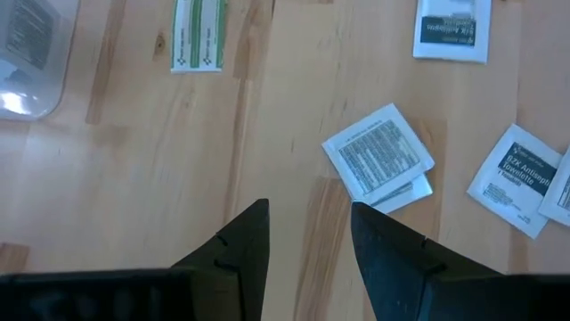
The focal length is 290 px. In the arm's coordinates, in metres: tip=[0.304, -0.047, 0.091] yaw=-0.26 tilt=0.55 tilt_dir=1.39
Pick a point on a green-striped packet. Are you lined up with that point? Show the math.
Green-striped packet: at (199, 22)
Going straight down, the gripper lands at: (309, 216)
Offset right in the image: about -0.081 m
Offset up in the image: about 0.145 m
Image right, in the arm's axes = (cos(yaw), sin(yaw)) = (cos(-0.26), sin(-0.26)) = (0.966, -0.257)
Image up, in the arm's axes = (-sin(yaw), cos(yaw)) = (0.257, 0.966)
Move = offset right * image right + offset up * image up = -0.081 * (0.966, -0.257) + 0.145 * (0.257, 0.966) = (-0.041, 0.161) m
New position = tip + move = (0.304, -0.047) + (-0.041, 0.161) = (0.263, 0.114) m
Length of the move = sqrt((-0.041)^2 + 0.161^2) = 0.166 m
Lined up (within 0.02 m)? 0.166 >= 0.02, so no
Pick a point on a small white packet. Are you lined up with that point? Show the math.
Small white packet: at (517, 170)
Going straight down, the gripper lands at: (309, 216)
Offset right in the image: about 0.135 m
Offset up in the image: about 0.028 m
Image right, in the arm's axes = (cos(yaw), sin(yaw)) = (cos(-0.26), sin(-0.26)) = (0.966, -0.257)
Image up, in the arm's axes = (-sin(yaw), cos(yaw)) = (0.257, 0.966)
Move = offset right * image right + offset up * image up = 0.135 * (0.966, -0.257) + 0.028 * (0.257, 0.966) = (0.138, -0.008) m
New position = tip + move = (0.304, -0.047) + (0.138, -0.008) = (0.442, -0.055) m
Length of the move = sqrt(0.138^2 + (-0.008)^2) = 0.138 m
Lined up (within 0.02 m)? 0.138 >= 0.02, so no
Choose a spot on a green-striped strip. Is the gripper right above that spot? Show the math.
Green-striped strip: at (197, 54)
Going straight down, the gripper lands at: (309, 216)
Offset right in the image: about -0.081 m
Offset up in the image: about 0.119 m
Image right, in the arm's axes = (cos(yaw), sin(yaw)) = (cos(-0.26), sin(-0.26)) = (0.966, -0.257)
Image up, in the arm's axes = (-sin(yaw), cos(yaw)) = (0.257, 0.966)
Move = offset right * image right + offset up * image up = -0.081 * (0.966, -0.257) + 0.119 * (0.257, 0.966) = (-0.048, 0.136) m
New position = tip + move = (0.304, -0.047) + (-0.048, 0.136) = (0.256, 0.089) m
Length of the move = sqrt((-0.048)^2 + 0.136^2) = 0.144 m
Lined up (within 0.02 m)? 0.144 >= 0.02, so no
